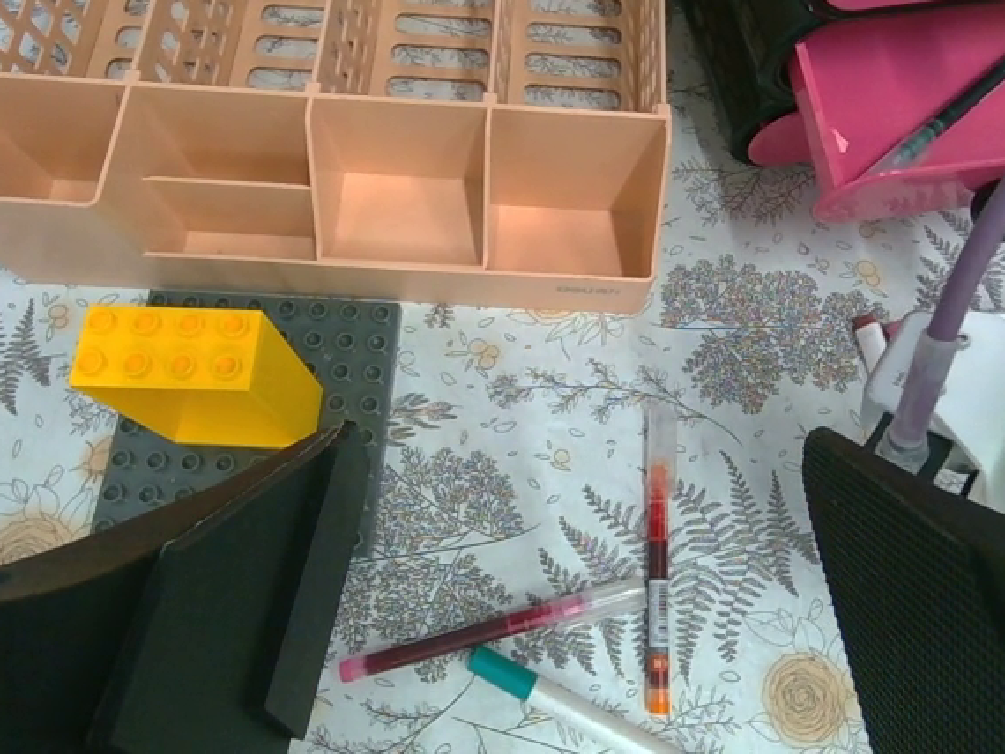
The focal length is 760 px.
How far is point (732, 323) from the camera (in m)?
0.411
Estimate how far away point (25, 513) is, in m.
0.352
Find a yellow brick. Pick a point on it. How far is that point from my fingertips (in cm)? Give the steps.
Where the fingertips would meet: at (579, 435), depth ≈ 14.9 cm
Yellow brick: at (193, 376), depth ≈ 27.2 cm
Forward = object depth - fingertip depth = 27.2 - 14.9 = 12.3 cm
Right of the fingertips ≈ -14.1 cm
Down from the fingertips ≈ -0.5 cm
Distance = sqrt(forward^2 + right^2 + down^2) = sqrt(12.3^2 + (-14.1)^2 + (-0.5)^2) = 18.7 cm
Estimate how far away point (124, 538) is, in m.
0.088
